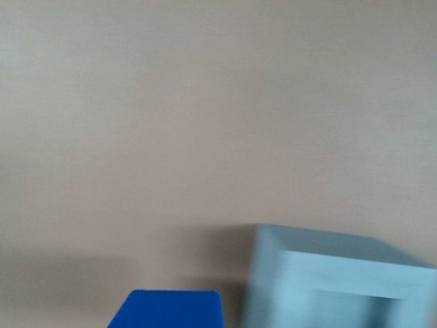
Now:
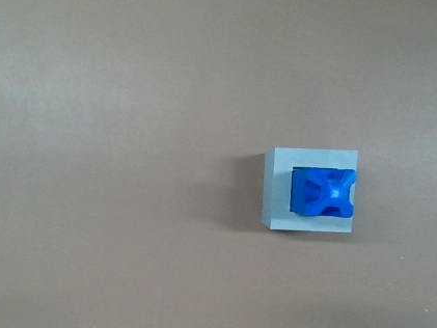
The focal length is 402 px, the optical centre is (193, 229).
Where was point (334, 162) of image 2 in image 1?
[395, 285]
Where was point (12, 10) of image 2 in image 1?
out of view
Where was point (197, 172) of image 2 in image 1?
[140, 251]
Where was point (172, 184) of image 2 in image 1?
[96, 267]
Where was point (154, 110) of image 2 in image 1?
[65, 137]
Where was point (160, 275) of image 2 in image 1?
out of view
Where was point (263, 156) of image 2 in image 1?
[255, 229]
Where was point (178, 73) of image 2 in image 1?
[110, 70]
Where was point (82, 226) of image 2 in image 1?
out of view
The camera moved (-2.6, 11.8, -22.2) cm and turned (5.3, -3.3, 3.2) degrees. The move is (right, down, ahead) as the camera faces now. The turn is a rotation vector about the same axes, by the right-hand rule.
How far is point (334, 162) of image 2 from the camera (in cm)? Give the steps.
Same point in image 1: (395, 285)
Lens distortion: small
With the camera's turn undone = (395, 285) rotated by (-5.3, 3.3, -3.2) degrees = (433, 313)
Disparity in y = 313 - 162 = 151 px
Pixels from centre = 313 - 229 = 84 px
Depth = (focal length * move down - pixels from centre * move ahead) / disparity = (402 * 11.8 - 84 * (-22.2)) / 151 = (4743.6 - (-1864.8)) / 151 = 6608.4 / 151 = 43.8 cm
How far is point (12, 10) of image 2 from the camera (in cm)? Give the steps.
Same point in image 1: out of view, so can't triangulate
Depth by eye: about 50.2 cm
